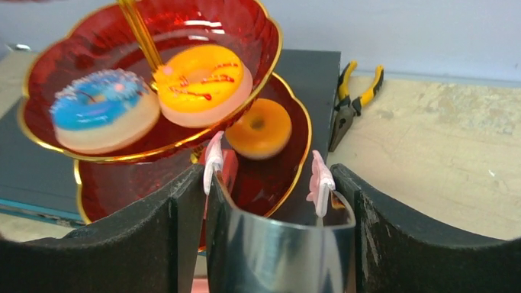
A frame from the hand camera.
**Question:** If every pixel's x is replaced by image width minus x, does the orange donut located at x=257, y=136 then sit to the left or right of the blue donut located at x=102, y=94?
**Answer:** left

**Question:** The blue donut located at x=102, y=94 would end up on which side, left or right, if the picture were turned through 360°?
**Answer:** left

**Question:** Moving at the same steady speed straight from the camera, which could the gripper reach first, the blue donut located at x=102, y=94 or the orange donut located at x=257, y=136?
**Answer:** the blue donut

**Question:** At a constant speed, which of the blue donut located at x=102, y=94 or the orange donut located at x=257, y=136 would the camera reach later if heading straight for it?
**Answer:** the orange donut

